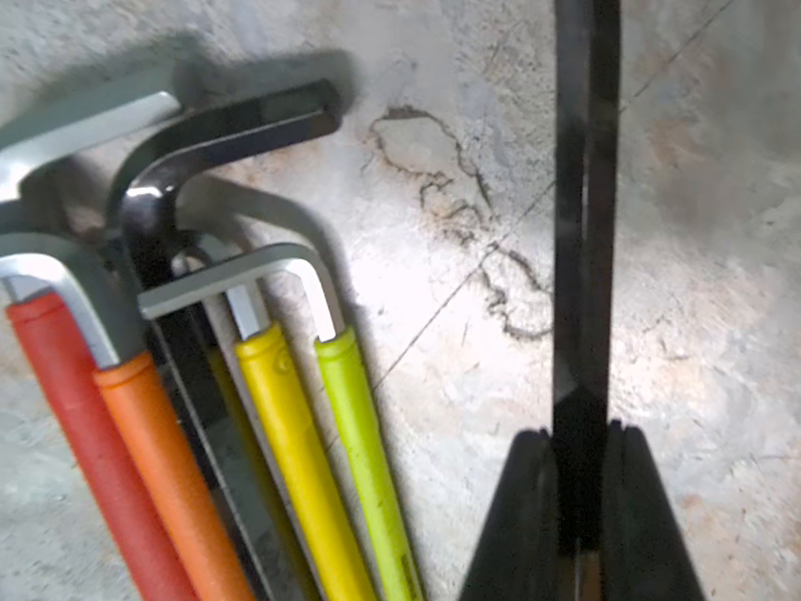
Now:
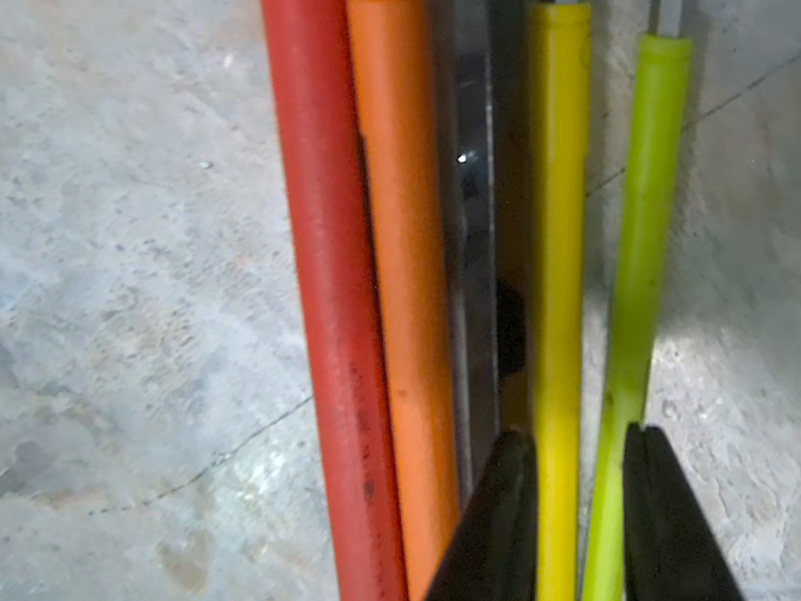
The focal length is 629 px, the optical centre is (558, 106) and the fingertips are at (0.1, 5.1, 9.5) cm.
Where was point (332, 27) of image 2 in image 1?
[98, 405]
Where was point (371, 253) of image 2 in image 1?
[178, 560]
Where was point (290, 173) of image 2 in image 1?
[101, 507]
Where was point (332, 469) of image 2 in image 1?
out of view
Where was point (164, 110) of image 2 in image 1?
[20, 467]
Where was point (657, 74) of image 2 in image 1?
[334, 366]
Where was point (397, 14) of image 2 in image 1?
[136, 389]
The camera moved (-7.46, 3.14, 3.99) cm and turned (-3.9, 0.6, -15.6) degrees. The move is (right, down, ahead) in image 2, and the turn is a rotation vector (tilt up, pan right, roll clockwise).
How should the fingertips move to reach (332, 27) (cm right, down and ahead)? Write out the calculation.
In image 1: (98, 405)
Lens distortion: small
Corrected for the turn = (98, 405) rotated by (3.9, -0.6, 15.6) degrees = (41, 225)
Shift in x = 41 - 332 = -291 px
Pixels from centre = 41 - 558 = -517 px
Depth = (focal length × move right - pixels from centre × move ahead) / shift = (629 × (-7.46) - (-517) × 3.99) / (-291) = (-4692.34 - (-2062.83)) / (-291) = -2629.51 / (-291) = 9.0 cm
Right of the camera = (x - centre x) × depth / focal length = (332 - 558) × 9.0 / 629 = -3.2 cm
Down from the camera = (y - centre y) × depth / focal length = (27 - 106) × 9.0 / 629 = -1.1 cm
Offset = (right, down, depth) - fingertips = (-3.2, -1.1, 9.0) - (0.1, 5.1, 9.5) = (-3.3, -6.2, -0.5) cm
Would closing now pinch that exact spot? no
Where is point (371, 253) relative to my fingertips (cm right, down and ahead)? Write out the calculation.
In image 1: (178, 560)
Lens distortion: small
Corrected for the turn = (178, 560) rotated by (3.9, -0.6, 15.6) degrees = (85, 388)
Shift in x = 85 - 371 = -286 px
Pixels from centre = 85 - 558 = -473 px
Depth = (focal length × move right - pixels from centre × move ahead) / shift = (629 × (-7.46) - (-473) × 3.99) / (-286) = (-4692.34 - (-1887.27)) / (-286) = -2805.07 / (-286) = 9.8 cm
Right of the camera ≈ -2.9 cm
Down from the camera ≈ 2.1 cm
Offset = (right, down, depth) - fingertips = (-2.9, 2.1, 9.8) - (0.1, 5.1, 9.5) = (-3.0, -3.0, 0.3) cm
Would closing now pinch that exact spot? no
